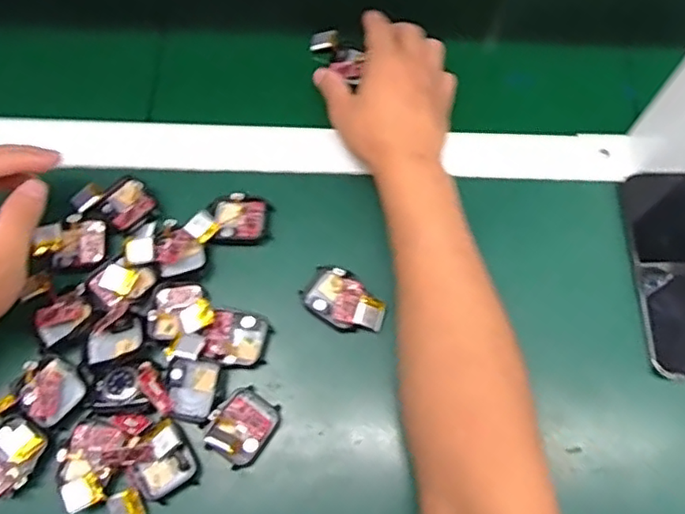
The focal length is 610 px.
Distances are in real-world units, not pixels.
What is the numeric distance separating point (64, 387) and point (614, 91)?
19.19 inches

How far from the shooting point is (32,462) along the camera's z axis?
0.39m

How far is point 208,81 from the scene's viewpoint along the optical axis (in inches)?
19.87

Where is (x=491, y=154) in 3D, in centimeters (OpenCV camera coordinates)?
(11.8, -8.1, 47.9)

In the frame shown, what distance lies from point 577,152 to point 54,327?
0.41 meters

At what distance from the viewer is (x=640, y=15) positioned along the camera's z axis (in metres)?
0.76

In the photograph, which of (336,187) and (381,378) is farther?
(336,187)

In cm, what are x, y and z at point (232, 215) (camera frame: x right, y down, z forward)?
(-8.2, -3.1, 45.6)

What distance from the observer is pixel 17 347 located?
0.42 metres

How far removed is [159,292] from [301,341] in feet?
0.35

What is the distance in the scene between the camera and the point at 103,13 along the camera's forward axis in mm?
766

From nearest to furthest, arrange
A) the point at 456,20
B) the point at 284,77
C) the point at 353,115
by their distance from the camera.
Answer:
the point at 353,115 < the point at 284,77 < the point at 456,20

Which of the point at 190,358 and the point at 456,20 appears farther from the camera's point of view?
the point at 456,20

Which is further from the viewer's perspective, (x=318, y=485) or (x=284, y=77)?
(x=284, y=77)

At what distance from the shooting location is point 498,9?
2.841 feet

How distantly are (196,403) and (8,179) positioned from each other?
19.3 cm

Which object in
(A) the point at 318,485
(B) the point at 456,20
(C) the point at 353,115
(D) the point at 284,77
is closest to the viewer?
(A) the point at 318,485

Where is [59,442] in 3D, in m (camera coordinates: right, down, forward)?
(-0.183, 0.120, 0.402)

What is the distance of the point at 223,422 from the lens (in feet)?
1.34

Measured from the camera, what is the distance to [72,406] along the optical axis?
0.41 metres

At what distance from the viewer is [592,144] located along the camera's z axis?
48.2cm

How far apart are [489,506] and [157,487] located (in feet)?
0.69

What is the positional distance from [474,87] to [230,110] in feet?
0.68
